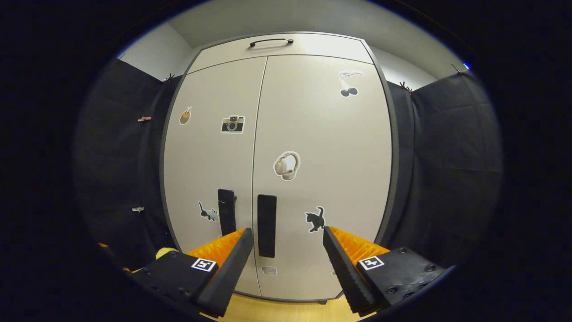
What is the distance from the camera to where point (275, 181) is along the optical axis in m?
0.239

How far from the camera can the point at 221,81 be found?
25.5 centimetres

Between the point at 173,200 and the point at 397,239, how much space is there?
3.268ft

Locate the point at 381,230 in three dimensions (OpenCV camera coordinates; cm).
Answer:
(19.0, 15.6, 21.0)

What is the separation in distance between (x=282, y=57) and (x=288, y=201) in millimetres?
334

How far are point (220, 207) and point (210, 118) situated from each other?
0.197 metres

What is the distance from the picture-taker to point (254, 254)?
24.1 cm

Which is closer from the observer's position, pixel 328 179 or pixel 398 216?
pixel 328 179

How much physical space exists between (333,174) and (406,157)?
69.1 cm

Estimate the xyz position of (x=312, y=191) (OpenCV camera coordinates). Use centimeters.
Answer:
(4.4, 5.8, 23.2)

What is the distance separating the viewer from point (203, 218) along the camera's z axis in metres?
0.256

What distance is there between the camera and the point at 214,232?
253 millimetres

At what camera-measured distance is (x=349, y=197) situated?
22.3 centimetres

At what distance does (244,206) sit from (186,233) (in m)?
0.218

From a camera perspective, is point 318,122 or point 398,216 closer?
point 318,122

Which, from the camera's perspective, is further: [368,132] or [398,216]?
[398,216]

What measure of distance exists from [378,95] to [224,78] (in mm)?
327

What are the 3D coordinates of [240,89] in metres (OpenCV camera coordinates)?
(-0.091, -0.164, 0.249)

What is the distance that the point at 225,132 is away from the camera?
25.0 cm

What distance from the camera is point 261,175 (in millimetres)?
241

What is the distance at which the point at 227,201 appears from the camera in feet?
0.715
